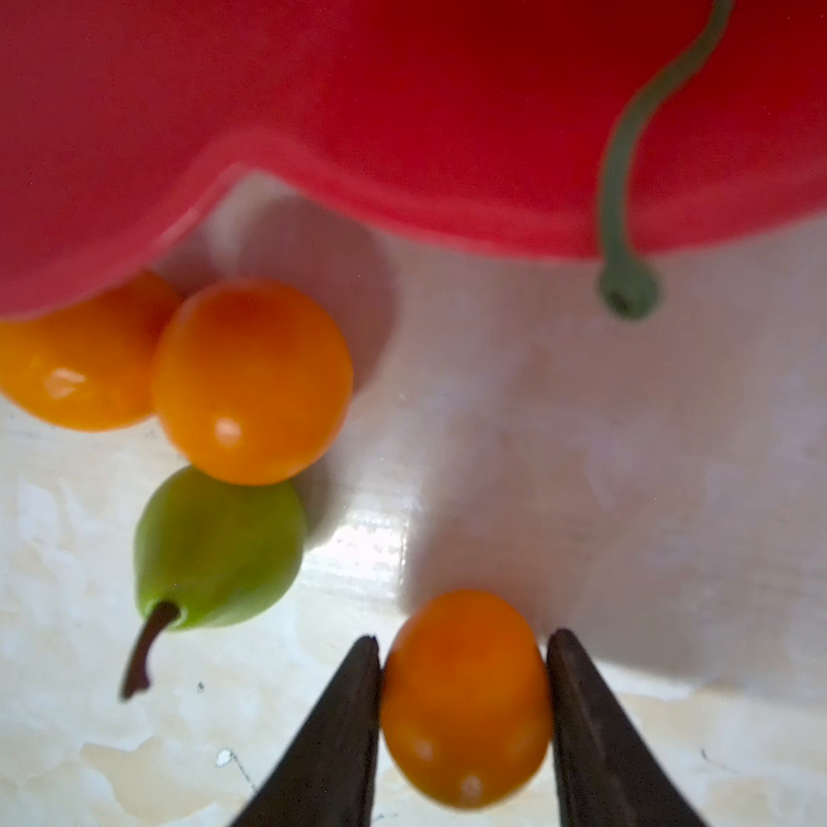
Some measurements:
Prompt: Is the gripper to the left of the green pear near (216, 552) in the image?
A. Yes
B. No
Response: B

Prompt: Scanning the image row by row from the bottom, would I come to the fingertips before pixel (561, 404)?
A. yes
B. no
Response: A

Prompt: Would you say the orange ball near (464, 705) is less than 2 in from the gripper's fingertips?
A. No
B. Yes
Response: B

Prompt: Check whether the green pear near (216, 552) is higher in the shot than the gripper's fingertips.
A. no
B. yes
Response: B

